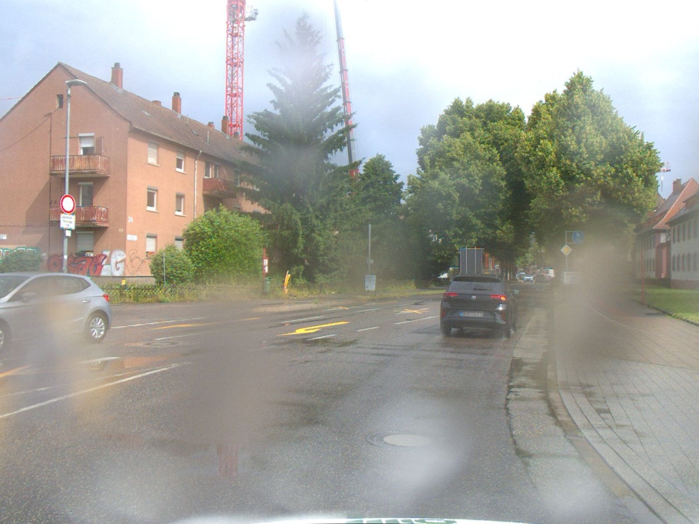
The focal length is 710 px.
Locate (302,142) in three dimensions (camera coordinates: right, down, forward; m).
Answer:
(-3.25, -7.82, 48.50)

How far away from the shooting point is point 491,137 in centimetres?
6567

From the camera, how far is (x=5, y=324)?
12813mm

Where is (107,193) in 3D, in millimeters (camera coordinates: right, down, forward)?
(-14198, -3839, 41649)

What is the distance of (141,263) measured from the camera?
1680 inches

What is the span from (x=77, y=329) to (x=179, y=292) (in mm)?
18049

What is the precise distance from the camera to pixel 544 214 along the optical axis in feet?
118

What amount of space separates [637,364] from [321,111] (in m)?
38.4

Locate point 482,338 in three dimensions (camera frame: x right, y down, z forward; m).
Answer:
(3.20, 1.75, 16.88)

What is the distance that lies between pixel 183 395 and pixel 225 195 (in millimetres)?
43141

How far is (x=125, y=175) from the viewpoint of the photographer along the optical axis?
136 feet

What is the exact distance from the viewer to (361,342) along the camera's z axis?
1585 cm

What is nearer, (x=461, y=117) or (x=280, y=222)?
(x=280, y=222)

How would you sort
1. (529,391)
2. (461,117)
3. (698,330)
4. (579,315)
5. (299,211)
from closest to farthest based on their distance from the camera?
(529,391) < (698,330) < (579,315) < (299,211) < (461,117)

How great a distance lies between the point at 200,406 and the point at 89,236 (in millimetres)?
36709

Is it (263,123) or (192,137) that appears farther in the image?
(192,137)

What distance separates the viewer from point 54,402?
8086mm

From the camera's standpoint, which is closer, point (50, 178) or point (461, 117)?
point (50, 178)

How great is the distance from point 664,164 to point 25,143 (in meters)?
36.2

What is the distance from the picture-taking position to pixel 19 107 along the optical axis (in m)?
43.3

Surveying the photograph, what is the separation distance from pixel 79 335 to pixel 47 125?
106 ft

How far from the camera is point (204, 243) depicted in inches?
1723

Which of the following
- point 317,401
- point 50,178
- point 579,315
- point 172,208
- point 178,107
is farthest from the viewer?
point 178,107
